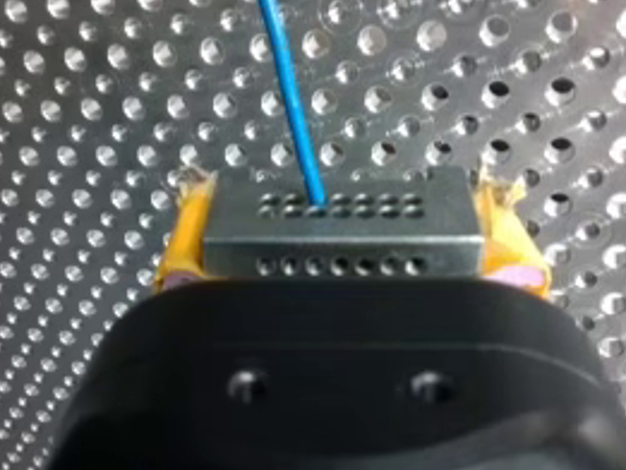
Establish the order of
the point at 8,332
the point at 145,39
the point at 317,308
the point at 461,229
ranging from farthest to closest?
the point at 8,332
the point at 145,39
the point at 461,229
the point at 317,308

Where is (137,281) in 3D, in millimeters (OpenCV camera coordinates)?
(-82, 22, 337)

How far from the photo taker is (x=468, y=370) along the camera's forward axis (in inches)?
3.03

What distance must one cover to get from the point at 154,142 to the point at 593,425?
0.805ft

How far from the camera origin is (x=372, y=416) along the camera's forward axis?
0.072 meters

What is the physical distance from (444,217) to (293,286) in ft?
0.143

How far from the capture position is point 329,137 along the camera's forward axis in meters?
0.267

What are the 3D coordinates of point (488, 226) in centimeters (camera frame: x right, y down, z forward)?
(3.2, -0.2, 13.2)

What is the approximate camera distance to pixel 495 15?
8.94 inches

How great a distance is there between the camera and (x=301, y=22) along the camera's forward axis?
9.79 inches

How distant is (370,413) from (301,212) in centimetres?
6.1

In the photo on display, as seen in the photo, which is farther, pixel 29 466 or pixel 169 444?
pixel 29 466

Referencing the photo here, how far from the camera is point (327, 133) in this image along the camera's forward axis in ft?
0.872

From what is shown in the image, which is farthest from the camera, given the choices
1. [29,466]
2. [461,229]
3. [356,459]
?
[29,466]

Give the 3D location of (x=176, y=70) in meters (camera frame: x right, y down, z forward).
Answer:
(-0.051, -0.062, 0.273)

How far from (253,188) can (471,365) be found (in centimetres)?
6.9

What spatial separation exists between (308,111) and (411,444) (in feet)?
0.677

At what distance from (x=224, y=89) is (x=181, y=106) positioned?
0.023 meters

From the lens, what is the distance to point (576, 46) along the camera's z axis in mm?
224

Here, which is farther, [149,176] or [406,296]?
[149,176]

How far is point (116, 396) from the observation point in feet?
0.251

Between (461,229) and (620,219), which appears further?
(620,219)

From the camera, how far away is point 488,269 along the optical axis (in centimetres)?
12.4
